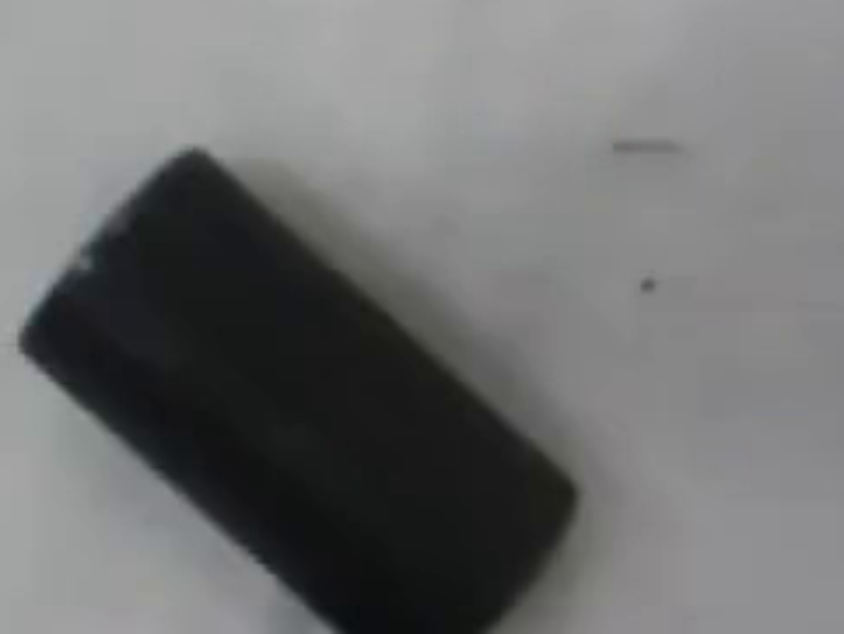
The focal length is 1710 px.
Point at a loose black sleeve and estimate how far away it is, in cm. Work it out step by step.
Location: (309, 422)
Edge pixels: (96, 236), (513, 606)
Apparent span = sqrt((513 - 96)^2 + (606 - 236)^2) = 557 px
Real span: about 3.6 cm
Distance from the camera = focal length * real span / apparent span = 1710 * 3.6 / 557 = 11.1 cm
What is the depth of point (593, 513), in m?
0.127
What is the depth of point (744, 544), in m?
0.127
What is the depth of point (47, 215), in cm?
12.4
